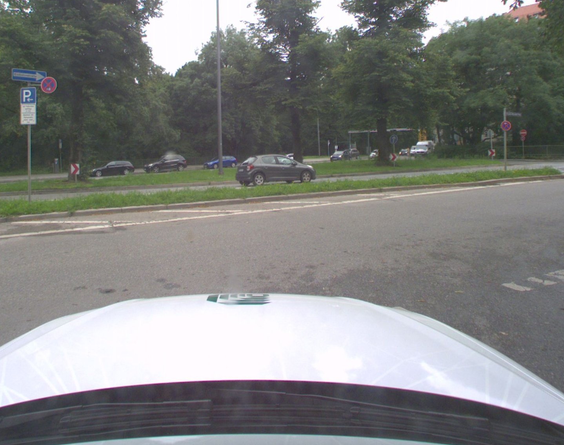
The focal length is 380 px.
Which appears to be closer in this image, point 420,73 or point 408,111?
point 420,73

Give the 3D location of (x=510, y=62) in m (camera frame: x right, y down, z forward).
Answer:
(19.97, -14.07, 34.60)

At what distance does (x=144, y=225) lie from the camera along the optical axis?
7786mm

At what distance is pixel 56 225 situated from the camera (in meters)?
7.71

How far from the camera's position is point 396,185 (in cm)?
1413

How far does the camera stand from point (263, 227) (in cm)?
776

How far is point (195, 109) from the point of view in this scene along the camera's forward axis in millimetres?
50991

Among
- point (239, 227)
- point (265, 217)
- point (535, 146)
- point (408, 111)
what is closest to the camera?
point (239, 227)

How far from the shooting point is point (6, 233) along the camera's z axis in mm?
6932

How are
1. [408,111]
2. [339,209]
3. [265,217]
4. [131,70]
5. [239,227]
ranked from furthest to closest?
[408,111]
[131,70]
[339,209]
[265,217]
[239,227]

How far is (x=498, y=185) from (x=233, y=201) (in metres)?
10.4

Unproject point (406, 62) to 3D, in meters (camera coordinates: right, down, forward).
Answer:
(7.86, -10.14, 24.26)

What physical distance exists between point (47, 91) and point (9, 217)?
323 centimetres

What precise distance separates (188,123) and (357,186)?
136 ft

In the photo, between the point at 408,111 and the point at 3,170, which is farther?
the point at 3,170

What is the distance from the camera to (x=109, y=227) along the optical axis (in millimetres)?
7460

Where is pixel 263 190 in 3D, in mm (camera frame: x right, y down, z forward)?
(-650, -990, 11891)

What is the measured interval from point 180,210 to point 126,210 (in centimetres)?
145

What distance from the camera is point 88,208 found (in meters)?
9.21

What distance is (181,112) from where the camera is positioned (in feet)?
162

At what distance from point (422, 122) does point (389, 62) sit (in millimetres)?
9413

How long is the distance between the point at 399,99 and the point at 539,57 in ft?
61.3

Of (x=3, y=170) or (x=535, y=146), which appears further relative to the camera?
(x=535, y=146)
